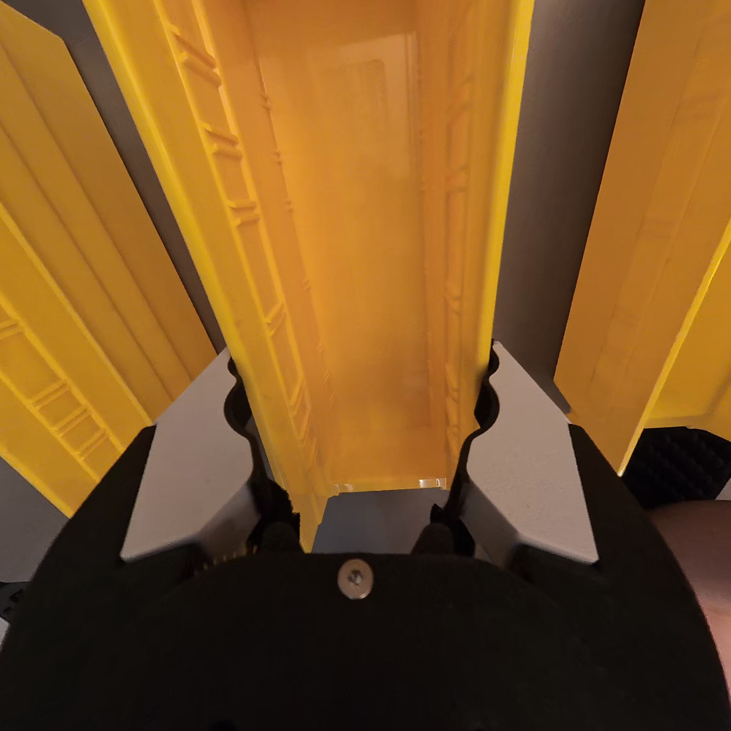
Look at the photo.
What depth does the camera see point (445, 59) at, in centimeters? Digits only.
11.2
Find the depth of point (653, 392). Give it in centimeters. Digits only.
15.5
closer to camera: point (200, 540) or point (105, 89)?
point (200, 540)
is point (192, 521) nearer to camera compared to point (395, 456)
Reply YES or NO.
YES
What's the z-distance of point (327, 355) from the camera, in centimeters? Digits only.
22.6
